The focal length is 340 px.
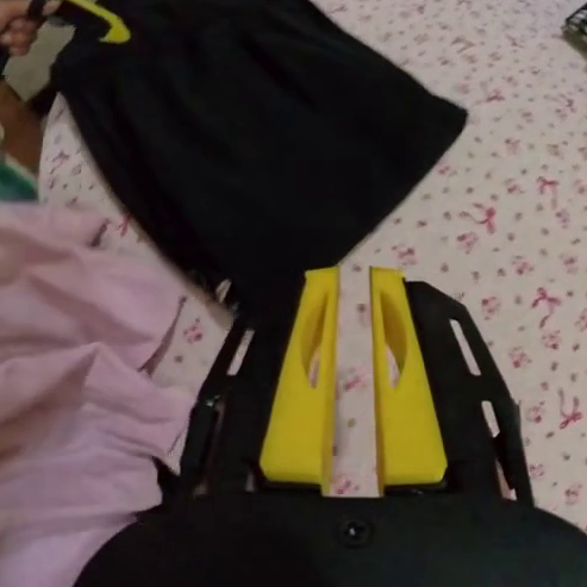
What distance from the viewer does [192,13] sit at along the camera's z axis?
1.483 ft

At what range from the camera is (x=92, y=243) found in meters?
0.377

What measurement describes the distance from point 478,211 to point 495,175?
5.9cm

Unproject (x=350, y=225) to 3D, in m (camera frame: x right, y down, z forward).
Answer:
(0.057, -0.069, 0.335)

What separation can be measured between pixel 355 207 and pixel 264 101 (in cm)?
18.6

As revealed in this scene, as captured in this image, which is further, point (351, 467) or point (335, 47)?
point (335, 47)

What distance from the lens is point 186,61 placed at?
41.9cm

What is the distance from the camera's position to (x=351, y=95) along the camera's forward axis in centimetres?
36.8

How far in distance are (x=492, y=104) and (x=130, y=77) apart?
1.752 feet

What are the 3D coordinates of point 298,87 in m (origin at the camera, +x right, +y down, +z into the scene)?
(-0.001, -0.258, 0.380)

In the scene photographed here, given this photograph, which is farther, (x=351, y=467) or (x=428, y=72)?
(x=428, y=72)

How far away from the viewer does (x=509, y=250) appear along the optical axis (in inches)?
12.34

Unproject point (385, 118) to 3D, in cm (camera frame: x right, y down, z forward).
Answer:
(10.4, -20.8, 35.7)

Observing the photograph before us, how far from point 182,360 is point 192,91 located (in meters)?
0.343

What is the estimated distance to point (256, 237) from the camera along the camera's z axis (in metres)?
0.341

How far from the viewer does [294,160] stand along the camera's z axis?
35.7 cm

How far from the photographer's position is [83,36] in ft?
1.568

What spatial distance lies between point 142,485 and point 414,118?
0.510 metres

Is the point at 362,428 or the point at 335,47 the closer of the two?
the point at 362,428

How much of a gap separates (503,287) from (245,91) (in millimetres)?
390

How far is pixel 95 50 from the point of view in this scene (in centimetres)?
46.2
